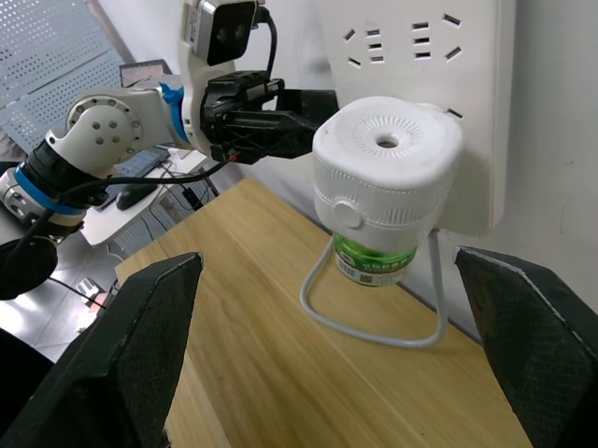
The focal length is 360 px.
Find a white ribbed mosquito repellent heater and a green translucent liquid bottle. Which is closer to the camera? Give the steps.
White ribbed mosquito repellent heater: at (387, 153), depth ≈ 14.4 cm
Green translucent liquid bottle: at (370, 268), depth ≈ 18.0 cm
Depths: 14.4 < 18.0
Closer to the camera: white ribbed mosquito repellent heater
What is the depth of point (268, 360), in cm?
38.4
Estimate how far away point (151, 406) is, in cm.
6.7
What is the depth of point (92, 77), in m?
1.005
